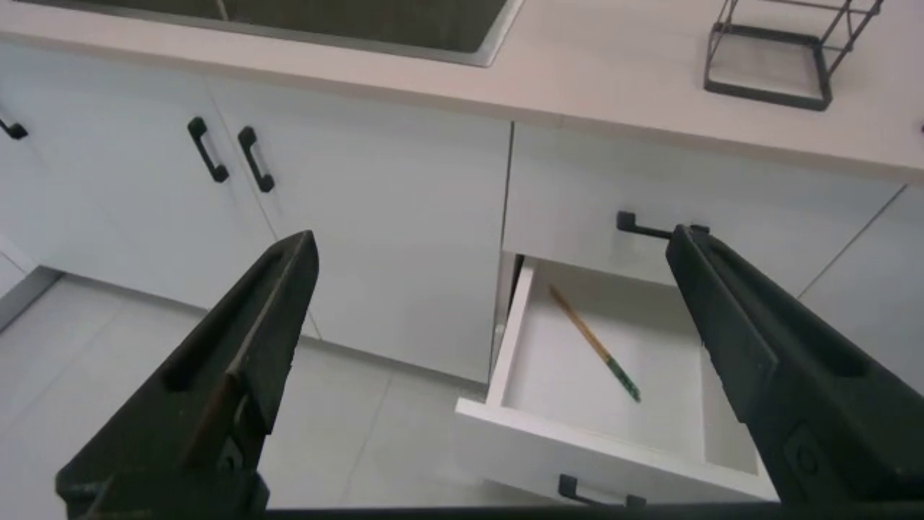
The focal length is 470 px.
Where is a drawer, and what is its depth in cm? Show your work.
Position in the image: (784, 211)
Edges: (510, 189), (846, 244)
Span in pixels = √((846 − 510)² + (244 − 189)²) = 340 px
Actual span ≈ 37.4 cm
Distance from the camera = focal length × actual span ÷ span in pixels = 470 × 37.4 ÷ 340 = 51.7 cm
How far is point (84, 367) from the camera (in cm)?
114.2
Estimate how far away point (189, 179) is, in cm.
73.8
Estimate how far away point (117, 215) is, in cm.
88.5
